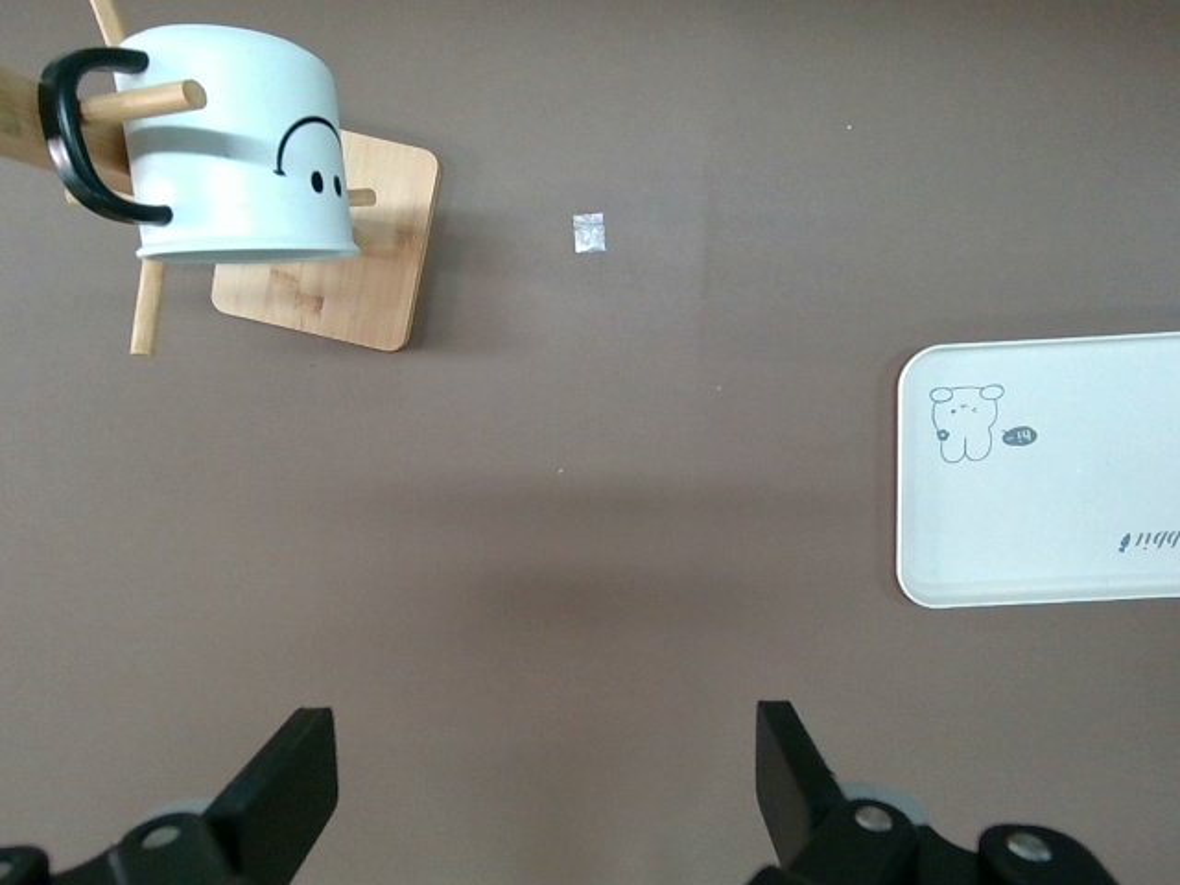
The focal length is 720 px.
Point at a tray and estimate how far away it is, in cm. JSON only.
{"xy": [1038, 447], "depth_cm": 58.1}
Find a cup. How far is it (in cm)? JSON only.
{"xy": [240, 176], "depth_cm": 29.1}
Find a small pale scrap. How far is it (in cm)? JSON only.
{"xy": [587, 225], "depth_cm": 56.7}
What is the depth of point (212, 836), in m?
0.105
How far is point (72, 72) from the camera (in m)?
0.256
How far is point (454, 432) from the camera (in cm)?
59.5
